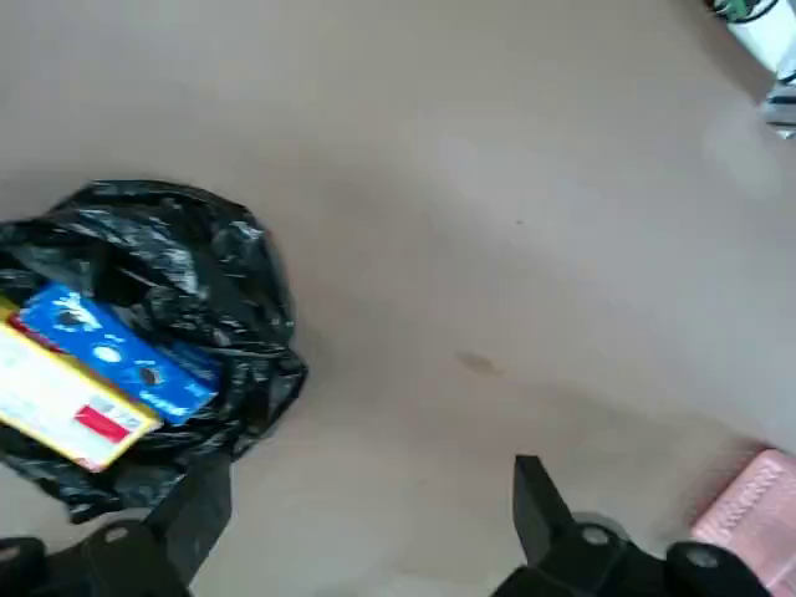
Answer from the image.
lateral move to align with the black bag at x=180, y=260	17.7 centimetres left
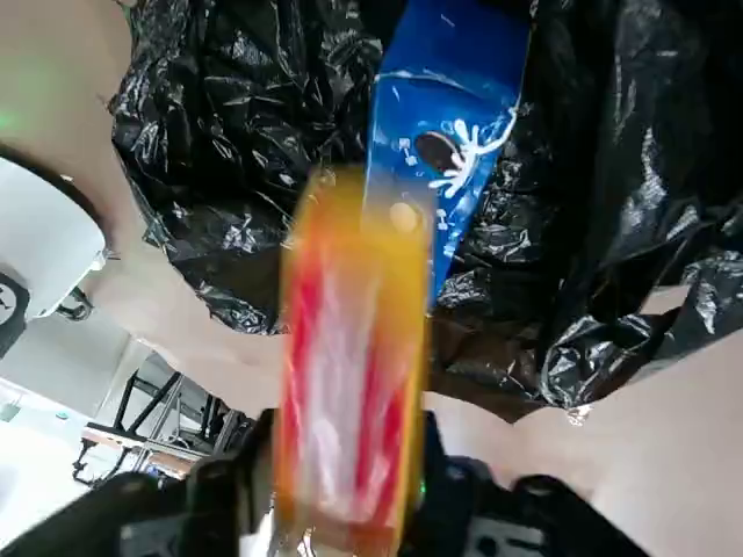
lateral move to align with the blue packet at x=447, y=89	3.5 centimetres right
